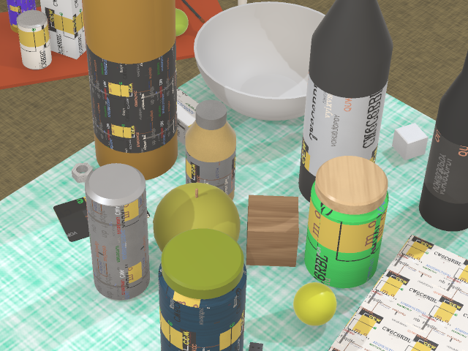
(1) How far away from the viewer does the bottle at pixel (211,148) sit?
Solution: The picture puts the bottle at pixel (211,148) at a depth of 104.6 cm.
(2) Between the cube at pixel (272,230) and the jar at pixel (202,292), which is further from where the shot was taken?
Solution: Of the jar at pixel (202,292) and the cube at pixel (272,230), the more remote from the camera is the cube.
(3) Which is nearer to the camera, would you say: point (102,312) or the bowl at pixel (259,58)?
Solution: Of the two, point (102,312) and the bowl at pixel (259,58), the one nearest the camera is point (102,312).
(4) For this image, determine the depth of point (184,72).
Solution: Measured from the camera, point (184,72) is 244.6 cm away.
